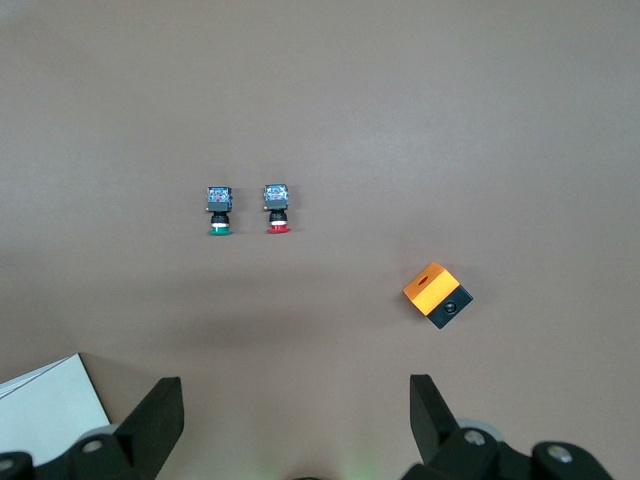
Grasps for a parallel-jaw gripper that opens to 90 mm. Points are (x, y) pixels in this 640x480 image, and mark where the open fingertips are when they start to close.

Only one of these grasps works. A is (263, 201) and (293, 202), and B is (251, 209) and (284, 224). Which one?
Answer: A

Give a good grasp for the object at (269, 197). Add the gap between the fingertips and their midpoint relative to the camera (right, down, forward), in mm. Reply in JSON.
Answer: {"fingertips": [[262, 208], [295, 208]], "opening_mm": 56, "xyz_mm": [-73, -55, 646]}

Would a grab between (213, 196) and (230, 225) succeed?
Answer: No

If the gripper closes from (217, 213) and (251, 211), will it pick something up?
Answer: No

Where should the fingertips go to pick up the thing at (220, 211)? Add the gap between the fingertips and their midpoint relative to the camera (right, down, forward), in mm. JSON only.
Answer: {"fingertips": [[205, 209], [238, 211]], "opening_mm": 55, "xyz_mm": [-168, -52, 650]}

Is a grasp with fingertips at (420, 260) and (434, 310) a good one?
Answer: No

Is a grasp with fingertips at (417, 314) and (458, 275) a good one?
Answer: Yes

